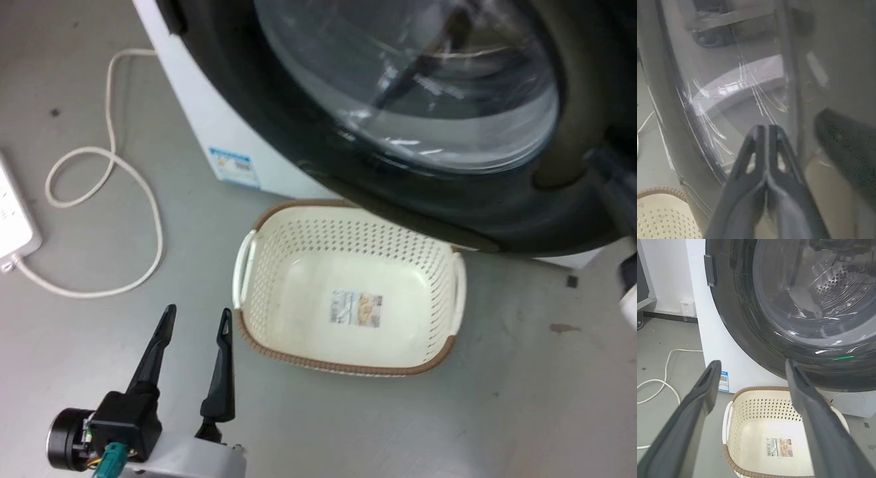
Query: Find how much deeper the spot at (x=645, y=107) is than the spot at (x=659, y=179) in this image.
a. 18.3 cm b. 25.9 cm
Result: b
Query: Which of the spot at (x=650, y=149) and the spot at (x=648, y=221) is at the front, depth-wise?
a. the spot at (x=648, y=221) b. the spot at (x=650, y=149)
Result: a
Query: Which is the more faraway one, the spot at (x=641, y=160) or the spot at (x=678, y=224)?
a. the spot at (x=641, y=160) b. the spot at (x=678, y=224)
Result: a
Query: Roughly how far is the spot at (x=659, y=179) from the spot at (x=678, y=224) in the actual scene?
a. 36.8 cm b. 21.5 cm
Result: b
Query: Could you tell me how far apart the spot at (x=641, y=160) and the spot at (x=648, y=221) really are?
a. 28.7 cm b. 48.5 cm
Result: a
